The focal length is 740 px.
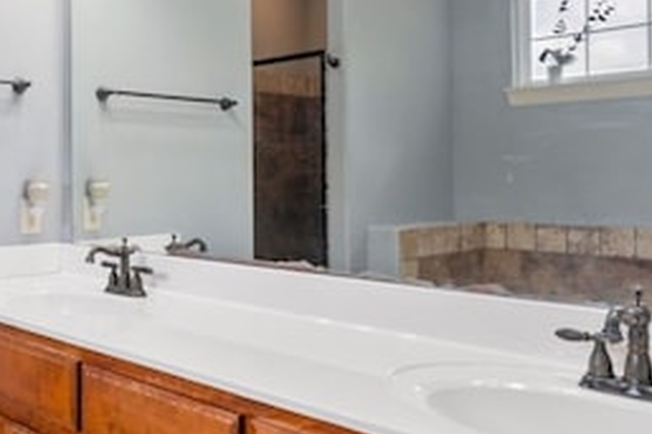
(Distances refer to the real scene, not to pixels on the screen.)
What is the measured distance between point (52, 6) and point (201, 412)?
4.91 feet

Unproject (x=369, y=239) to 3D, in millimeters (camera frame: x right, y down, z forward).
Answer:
(75, 45, 1618)

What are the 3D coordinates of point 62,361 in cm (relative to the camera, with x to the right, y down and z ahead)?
(-52, 29, 141)

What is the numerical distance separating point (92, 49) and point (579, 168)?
141 cm

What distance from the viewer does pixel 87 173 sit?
216cm

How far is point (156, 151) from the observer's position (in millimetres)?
2074

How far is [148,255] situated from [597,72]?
117cm

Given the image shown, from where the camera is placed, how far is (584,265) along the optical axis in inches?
54.8

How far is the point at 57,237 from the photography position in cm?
219

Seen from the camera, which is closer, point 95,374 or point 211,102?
point 95,374

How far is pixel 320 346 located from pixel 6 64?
4.16ft

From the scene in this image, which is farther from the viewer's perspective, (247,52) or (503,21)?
(247,52)

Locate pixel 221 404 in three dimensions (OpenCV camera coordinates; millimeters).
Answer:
(-168, 292, 1165)

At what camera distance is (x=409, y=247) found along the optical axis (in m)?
1.56

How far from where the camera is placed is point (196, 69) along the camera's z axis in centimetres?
200

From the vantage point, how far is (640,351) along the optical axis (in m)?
1.20

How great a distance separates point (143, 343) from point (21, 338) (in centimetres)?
36

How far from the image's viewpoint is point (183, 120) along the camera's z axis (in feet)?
6.69

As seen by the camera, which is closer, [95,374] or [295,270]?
[95,374]

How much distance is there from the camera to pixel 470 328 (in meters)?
1.46

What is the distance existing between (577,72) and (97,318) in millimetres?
1045
